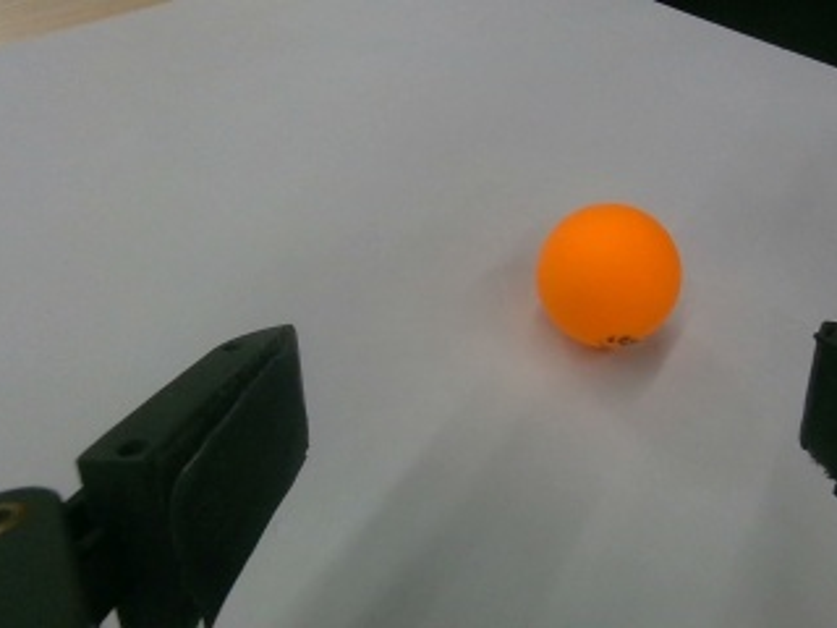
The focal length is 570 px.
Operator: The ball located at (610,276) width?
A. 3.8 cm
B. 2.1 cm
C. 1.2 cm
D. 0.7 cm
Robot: A. 3.8 cm
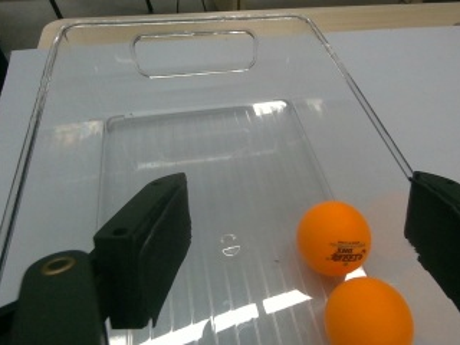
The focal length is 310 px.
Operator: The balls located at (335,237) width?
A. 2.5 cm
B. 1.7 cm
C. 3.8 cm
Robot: C. 3.8 cm
